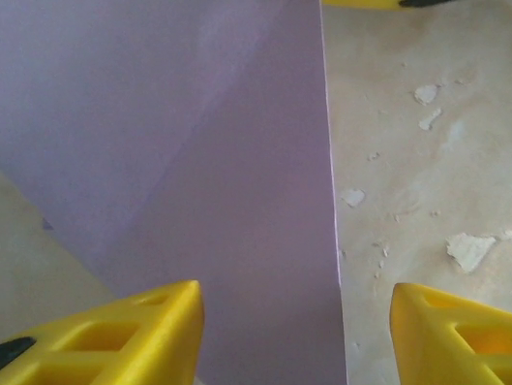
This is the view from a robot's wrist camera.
Question: Distance from the jaw tips to the pale lavender sheet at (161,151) along the approach axis? In centimeters, please.
Answer: 4.1 cm

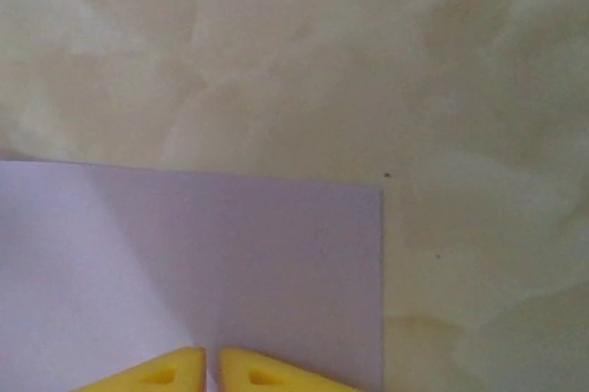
Question: Distance from the jaw tips to the paper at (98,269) along the approach axis? In centimeters, please.
Answer: 2.0 cm

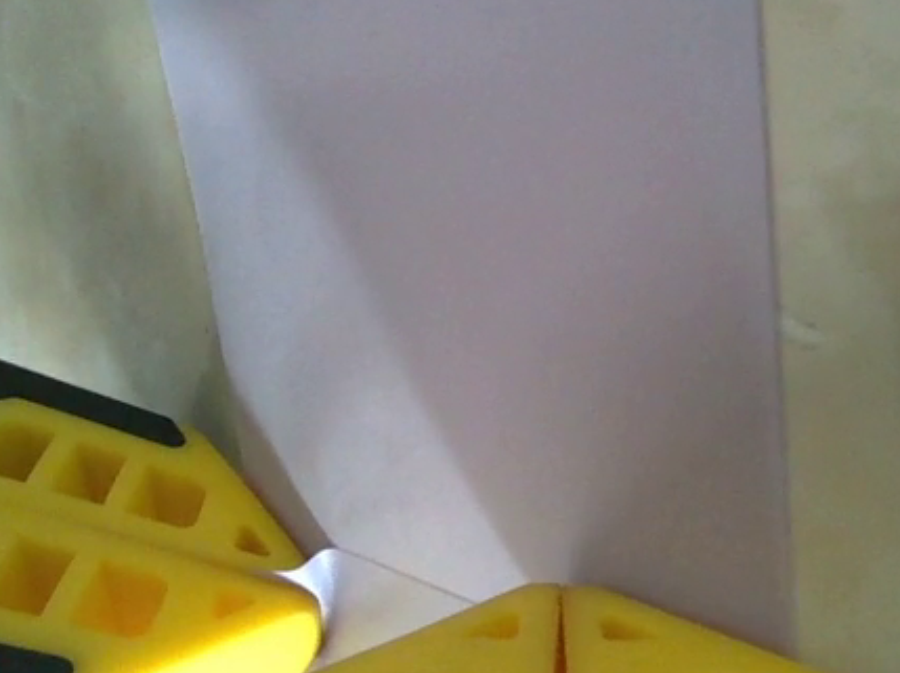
Question: Distance from the jaw tips to the paper at (460,42) along the approach axis? In centimeters, please.
Answer: 2.7 cm

